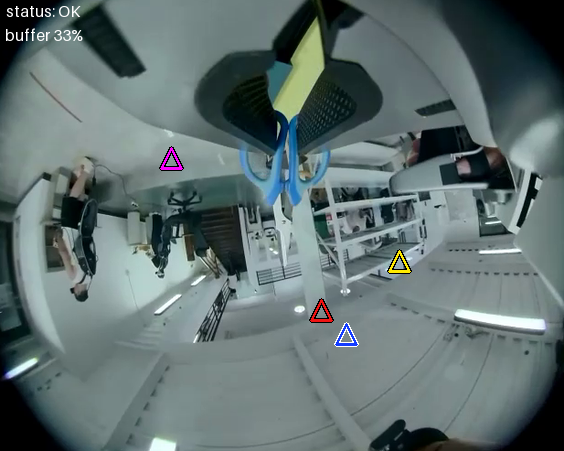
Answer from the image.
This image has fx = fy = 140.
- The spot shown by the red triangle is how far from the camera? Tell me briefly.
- Approximately 5.6 feet.
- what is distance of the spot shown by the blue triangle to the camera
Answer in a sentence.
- Its depth is about 5.1 feet.
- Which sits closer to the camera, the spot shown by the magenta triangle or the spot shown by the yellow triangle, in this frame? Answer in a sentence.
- I'd say the spot shown by the magenta triangle.
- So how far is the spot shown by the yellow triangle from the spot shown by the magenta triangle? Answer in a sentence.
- I get 24.9 feet.
